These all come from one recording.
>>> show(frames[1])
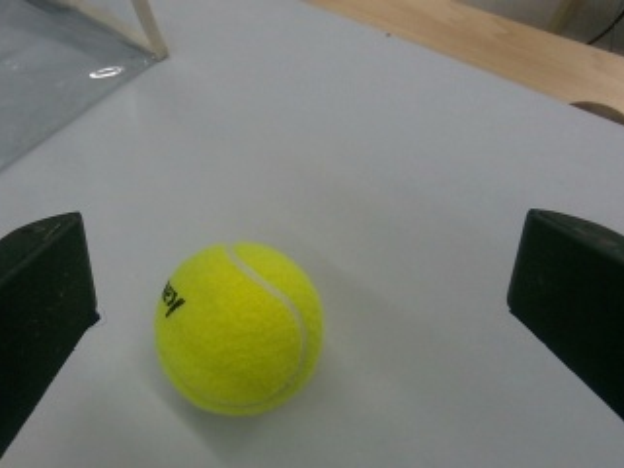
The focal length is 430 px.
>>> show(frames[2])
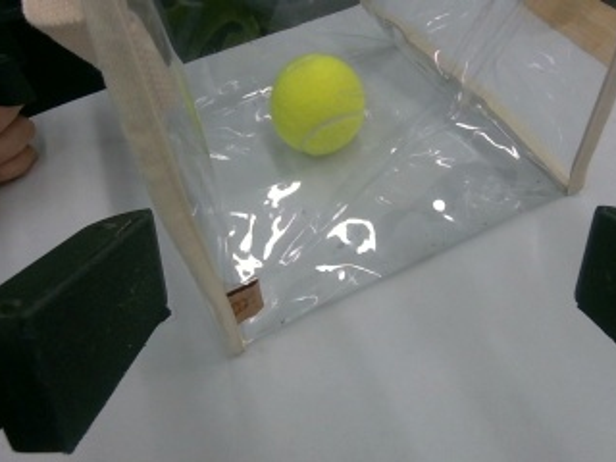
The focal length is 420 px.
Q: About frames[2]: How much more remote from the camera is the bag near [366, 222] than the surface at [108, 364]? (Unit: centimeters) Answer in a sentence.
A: The bag near [366, 222] sits deeper in the scene than the surface at [108, 364], by 20.6 cm.
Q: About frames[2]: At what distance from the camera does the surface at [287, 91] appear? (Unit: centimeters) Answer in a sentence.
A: The distance from the camera to the surface at [287, 91] is 27.4 cm.
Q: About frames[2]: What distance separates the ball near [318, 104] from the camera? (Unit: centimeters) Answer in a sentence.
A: From where the picture was taken, the ball near [318, 104] is about 26.9 cm away.
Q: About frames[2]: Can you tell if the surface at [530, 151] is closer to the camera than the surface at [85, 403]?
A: no
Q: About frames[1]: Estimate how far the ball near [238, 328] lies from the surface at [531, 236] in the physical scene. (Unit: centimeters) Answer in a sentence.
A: The segment joining the surface at [531, 236] and the ball near [238, 328] has a length of 9.0 cm.
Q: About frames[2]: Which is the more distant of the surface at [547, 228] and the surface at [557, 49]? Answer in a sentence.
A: For the surface at [547, 228] versus the surface at [557, 49], the deeper object is the surface at [557, 49].
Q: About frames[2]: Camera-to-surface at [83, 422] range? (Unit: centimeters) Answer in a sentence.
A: Measured from the camera, the surface at [83, 422] is 6.7 cm away.
